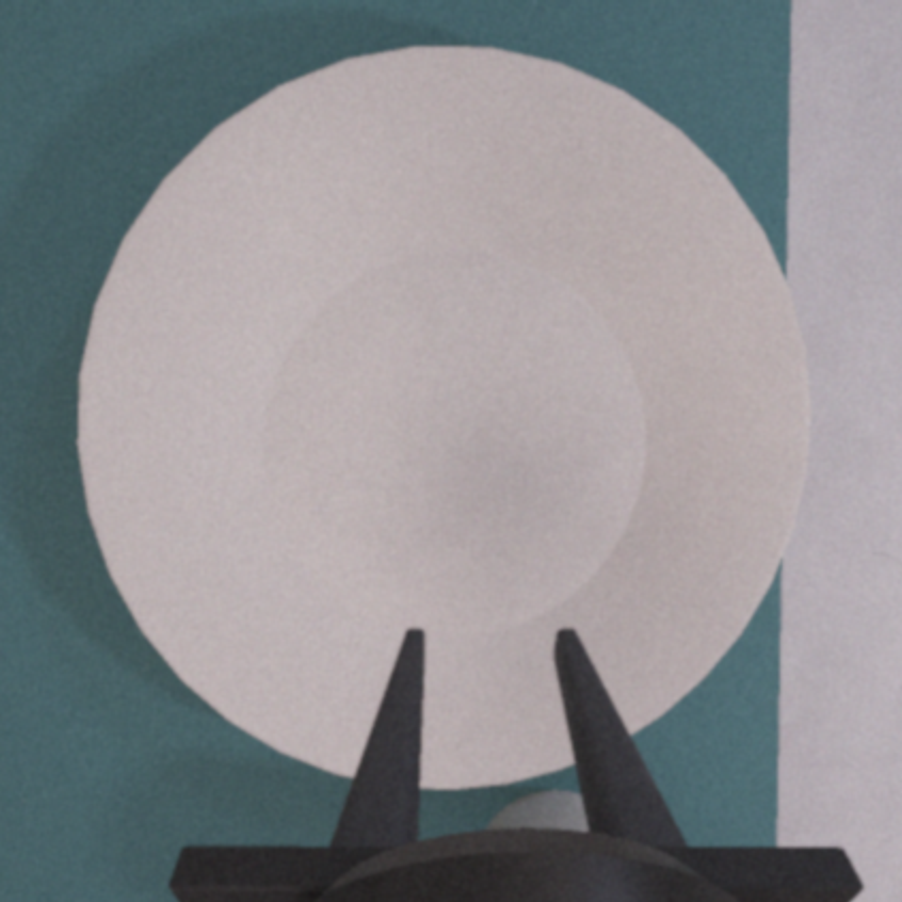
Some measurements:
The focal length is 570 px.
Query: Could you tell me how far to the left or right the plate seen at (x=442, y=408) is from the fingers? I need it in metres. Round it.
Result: Should be 0.01m left.
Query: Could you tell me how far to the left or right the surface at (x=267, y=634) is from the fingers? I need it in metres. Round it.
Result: Should be 0.08m left.
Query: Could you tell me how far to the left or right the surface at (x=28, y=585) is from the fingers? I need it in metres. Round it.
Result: Should be 0.17m left.
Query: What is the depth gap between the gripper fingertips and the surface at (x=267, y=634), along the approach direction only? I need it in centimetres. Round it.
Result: About 6cm along the axis.
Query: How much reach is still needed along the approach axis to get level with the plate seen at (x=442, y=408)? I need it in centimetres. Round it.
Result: Estimated 11cm.
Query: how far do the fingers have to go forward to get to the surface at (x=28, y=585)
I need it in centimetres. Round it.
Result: Approximately 7cm.
